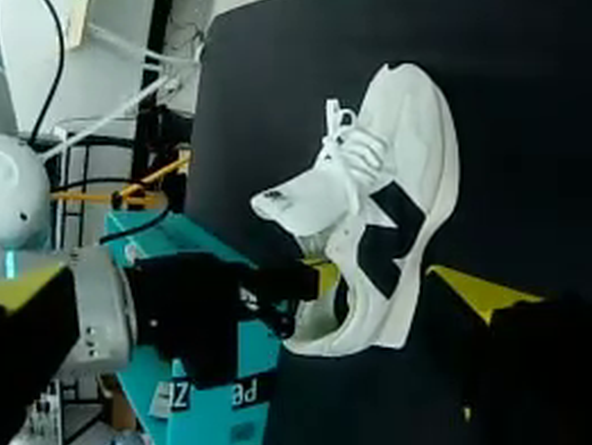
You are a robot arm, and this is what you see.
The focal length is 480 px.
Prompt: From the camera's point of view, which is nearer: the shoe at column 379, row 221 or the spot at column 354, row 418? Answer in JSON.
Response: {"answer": "shoe at column 379, row 221"}

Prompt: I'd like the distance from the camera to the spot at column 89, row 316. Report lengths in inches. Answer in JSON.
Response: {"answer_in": 11.3}

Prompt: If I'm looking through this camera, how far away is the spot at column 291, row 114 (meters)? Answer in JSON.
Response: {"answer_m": 0.646}

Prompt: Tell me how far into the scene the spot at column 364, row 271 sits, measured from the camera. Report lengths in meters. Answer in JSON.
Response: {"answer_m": 0.422}

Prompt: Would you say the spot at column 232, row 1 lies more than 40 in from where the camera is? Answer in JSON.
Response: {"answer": true}

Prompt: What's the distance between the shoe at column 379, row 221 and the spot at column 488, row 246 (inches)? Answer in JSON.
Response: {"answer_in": 4.0}

